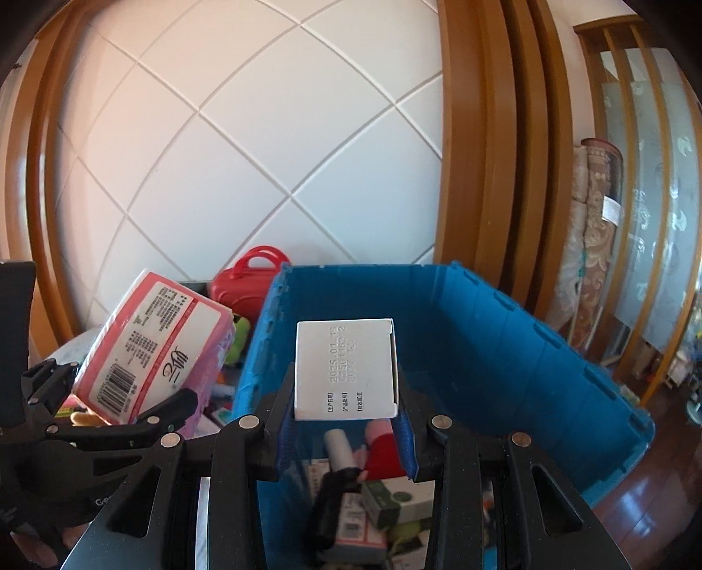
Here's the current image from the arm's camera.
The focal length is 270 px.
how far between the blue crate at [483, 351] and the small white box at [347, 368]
440 mm
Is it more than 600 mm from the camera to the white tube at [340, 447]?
no
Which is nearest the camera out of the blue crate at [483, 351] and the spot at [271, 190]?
the blue crate at [483, 351]
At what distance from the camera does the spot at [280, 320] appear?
345 mm
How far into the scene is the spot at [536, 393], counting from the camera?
298 mm
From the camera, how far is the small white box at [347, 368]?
87 mm
